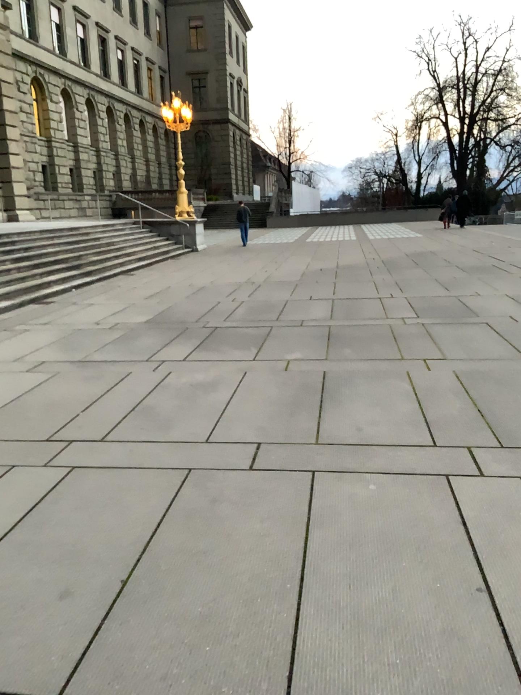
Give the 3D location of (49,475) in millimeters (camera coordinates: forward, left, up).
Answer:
(3494, 1270, -815)

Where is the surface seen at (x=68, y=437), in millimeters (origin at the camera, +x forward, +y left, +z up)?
(4070, 1345, -683)

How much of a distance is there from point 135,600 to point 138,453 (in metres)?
1.48

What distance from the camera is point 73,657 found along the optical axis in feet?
6.74

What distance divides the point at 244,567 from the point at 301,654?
546 mm

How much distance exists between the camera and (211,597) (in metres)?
2.32

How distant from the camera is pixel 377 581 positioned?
238 centimetres

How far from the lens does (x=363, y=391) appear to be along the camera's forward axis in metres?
4.79

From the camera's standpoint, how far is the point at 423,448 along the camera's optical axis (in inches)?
143

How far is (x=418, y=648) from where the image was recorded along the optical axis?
79.1 inches

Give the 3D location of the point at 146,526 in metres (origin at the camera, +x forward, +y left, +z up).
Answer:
(2.87, 0.56, -0.93)

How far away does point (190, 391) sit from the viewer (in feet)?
16.4

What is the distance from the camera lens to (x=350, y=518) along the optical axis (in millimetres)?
2861

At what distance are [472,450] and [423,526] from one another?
970 millimetres

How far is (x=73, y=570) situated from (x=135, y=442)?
1.42 meters

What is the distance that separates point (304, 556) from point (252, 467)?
977mm

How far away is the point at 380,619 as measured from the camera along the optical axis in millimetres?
2158
